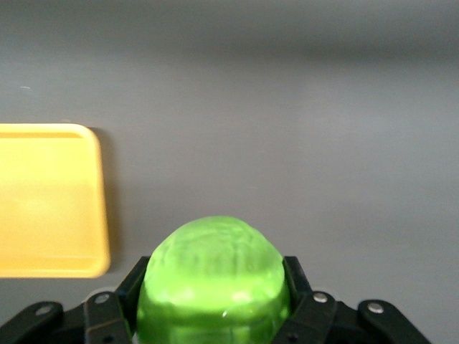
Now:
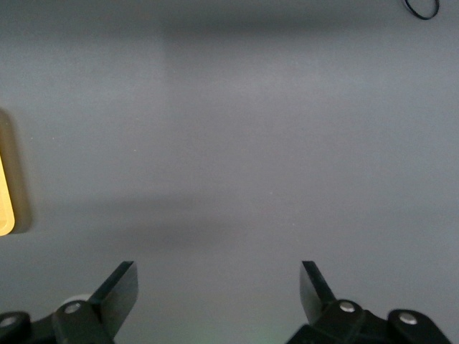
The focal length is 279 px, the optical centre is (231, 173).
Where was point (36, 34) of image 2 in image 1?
[160, 43]
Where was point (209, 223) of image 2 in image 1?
[332, 275]
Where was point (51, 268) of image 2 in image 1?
hidden
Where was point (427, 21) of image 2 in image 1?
out of view
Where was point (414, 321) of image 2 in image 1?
on the gripper
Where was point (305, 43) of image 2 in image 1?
out of view
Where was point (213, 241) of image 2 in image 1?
[334, 296]
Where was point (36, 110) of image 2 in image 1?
[147, 131]
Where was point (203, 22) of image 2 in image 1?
[359, 41]
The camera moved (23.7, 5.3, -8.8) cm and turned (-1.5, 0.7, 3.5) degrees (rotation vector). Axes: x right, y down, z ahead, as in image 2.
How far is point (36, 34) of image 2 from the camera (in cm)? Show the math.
In image 1: (160, 43)
Lens distortion: small
With the camera's turn undone = (160, 43) rotated by (1.5, -0.7, -3.5) degrees = (147, 38)
Parallax in x = 147 - 36 = 111 px
Pixels from centre = 147 - 231 = -84 px
Depth = (focal length * move right - pixels from centre * move ahead) / parallax = (279 * 23.7 - (-84) * (-8.8)) / 111 = (6612.3 - 739.2) / 111 = 5873.1 / 111 = 52.9 cm
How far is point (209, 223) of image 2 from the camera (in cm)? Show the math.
In image 1: (332, 275)
Lens distortion: small
With the camera's turn undone = (332, 275) rotated by (1.5, -0.7, -3.5) degrees = (333, 260)
Parallax in x = 333 - 209 = 124 px
Pixels from centre = 333 - 231 = 102 px
Depth = (focal length * move right - pixels from centre * move ahead) / parallax = (279 * 23.7 - 102 * (-8.8)) / 124 = (6612.3 - (-897.6)) / 124 = 7509.9 / 124 = 60.6 cm
